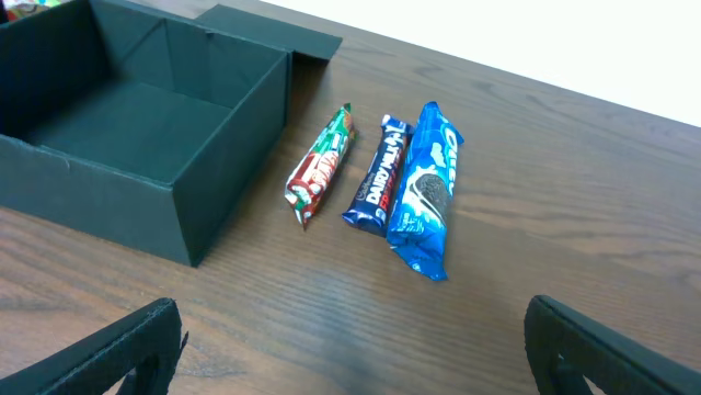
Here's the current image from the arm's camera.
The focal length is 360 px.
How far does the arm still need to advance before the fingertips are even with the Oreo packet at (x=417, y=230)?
5.6 inches
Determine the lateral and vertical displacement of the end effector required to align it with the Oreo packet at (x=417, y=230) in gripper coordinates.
right: 1.9 inches, down: 2.1 inches
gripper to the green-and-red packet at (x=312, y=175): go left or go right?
left
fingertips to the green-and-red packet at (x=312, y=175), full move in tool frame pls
left: 1.1 inches, down: 1.3 inches, forward: 7.7 inches
